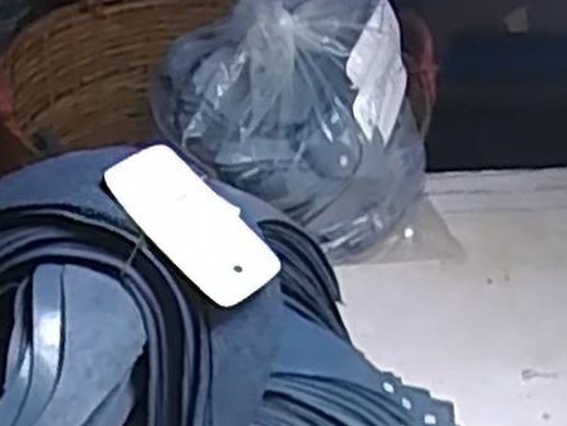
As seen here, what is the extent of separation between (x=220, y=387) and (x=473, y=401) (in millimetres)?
244

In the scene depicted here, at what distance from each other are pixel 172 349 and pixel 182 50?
0.324 metres

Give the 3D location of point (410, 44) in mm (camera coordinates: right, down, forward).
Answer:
(215, -285, 1603)

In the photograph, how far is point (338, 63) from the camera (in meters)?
0.741

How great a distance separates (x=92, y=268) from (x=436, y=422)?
0.265 meters

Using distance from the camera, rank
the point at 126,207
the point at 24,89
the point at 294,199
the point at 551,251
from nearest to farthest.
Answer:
1. the point at 126,207
2. the point at 294,199
3. the point at 551,251
4. the point at 24,89

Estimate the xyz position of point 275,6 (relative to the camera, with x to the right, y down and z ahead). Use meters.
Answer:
(-0.006, -0.162, 0.747)

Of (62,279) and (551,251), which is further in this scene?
(551,251)

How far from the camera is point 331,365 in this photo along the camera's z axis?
24.14 inches

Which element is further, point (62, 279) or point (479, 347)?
point (479, 347)

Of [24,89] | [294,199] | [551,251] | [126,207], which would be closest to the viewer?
[126,207]

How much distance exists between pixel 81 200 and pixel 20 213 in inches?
1.46

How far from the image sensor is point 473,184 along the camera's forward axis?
941mm

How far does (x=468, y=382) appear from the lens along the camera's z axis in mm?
727

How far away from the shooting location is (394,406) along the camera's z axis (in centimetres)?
61.2

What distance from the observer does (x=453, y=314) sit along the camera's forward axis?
786 millimetres

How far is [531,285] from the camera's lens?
0.818 m

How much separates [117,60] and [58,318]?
1.444 m

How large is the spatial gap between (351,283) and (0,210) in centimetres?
34.9

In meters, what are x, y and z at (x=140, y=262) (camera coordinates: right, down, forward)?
(-0.079, 0.027, 0.530)

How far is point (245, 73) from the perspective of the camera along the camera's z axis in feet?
2.409

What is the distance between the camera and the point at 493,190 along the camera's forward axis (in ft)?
3.080

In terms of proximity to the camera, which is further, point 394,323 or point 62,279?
point 394,323
